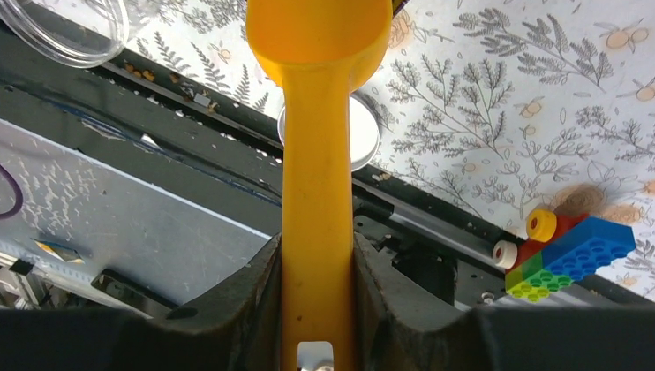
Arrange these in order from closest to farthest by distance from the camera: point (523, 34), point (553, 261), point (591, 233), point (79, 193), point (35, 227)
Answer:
point (523, 34), point (591, 233), point (553, 261), point (79, 193), point (35, 227)

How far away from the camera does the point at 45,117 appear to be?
38.2 cm

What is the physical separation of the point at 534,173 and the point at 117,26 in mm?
350

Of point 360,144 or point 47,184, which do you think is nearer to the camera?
point 360,144

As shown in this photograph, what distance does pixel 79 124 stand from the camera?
0.380 m

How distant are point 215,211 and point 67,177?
7.52 inches

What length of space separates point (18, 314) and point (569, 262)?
1.168 feet

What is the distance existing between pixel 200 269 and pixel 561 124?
1.557 feet

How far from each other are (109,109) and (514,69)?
35.2 cm

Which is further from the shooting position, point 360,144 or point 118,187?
point 118,187

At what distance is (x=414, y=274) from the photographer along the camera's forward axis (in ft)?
1.234

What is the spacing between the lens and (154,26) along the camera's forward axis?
29.1 cm

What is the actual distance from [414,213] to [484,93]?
0.155 meters

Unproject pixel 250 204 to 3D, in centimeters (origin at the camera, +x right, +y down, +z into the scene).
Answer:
(-8.4, 2.1, 41.4)

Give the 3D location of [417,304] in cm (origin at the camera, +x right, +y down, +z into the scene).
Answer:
(1.8, 2.4, 7.6)

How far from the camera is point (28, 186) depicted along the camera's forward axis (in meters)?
0.487

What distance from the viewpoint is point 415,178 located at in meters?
0.347

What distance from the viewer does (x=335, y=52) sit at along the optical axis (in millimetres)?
117

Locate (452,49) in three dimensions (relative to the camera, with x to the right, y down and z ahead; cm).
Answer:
(8.4, -9.2, 26.0)

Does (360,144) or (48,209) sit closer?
(360,144)

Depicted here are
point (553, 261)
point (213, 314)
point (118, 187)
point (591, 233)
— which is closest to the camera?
point (213, 314)

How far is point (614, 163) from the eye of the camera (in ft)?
0.968

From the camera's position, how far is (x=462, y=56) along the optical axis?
262 mm
